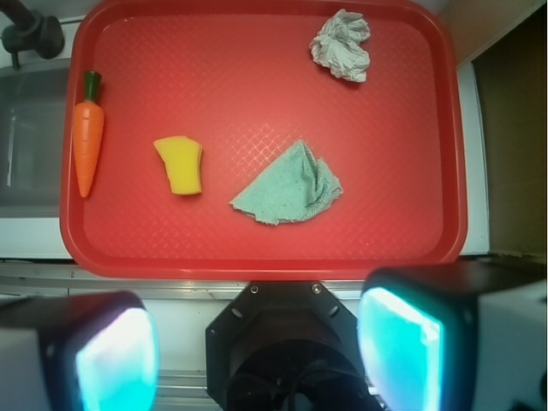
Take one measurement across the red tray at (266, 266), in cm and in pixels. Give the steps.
Actual size ≈ 41.6 cm
Edges: (64, 140), (461, 140)
Size in the image = 461 − 64 = 397 px
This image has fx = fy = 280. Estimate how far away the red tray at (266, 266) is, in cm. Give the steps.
Depth = focal length × actual size ÷ size in the image = 280 × 41.6 ÷ 397 = 29.3 cm
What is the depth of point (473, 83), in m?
0.32
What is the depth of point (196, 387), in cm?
27.8
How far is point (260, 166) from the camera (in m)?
0.29
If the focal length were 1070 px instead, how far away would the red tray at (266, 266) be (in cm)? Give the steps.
Depth = focal length × actual size ÷ size in the image = 1070 × 41.6 ÷ 397 = 112.1 cm
